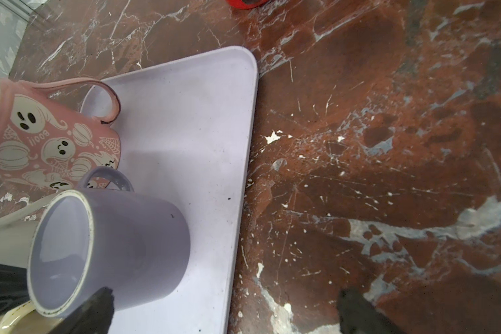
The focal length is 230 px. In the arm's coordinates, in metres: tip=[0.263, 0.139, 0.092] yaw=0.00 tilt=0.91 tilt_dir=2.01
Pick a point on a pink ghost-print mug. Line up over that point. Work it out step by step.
Pink ghost-print mug: at (39, 133)
Going straight down, the gripper lands at: (275, 277)
Error right in the image: about -0.182 m
Error up in the image: about 0.113 m
Image right, in the arm's axes = (cos(yaw), sin(yaw)) = (cos(0.00), sin(0.00)) = (1.000, 0.000)
Image up, in the arm's axes = (-sin(yaw), cos(yaw)) = (0.000, 1.000)
Move = error right * image right + error up * image up = -0.182 * (1.000, 0.000) + 0.113 * (0.000, 1.000) = (-0.182, 0.113) m
New position = tip + move = (0.263, 0.139) + (-0.182, 0.113) = (0.081, 0.252) m
Distance to move = sqrt((-0.182)^2 + 0.113^2) = 0.214 m
Lined up before moving (within 0.02 m)? 0.214 >= 0.02, so no
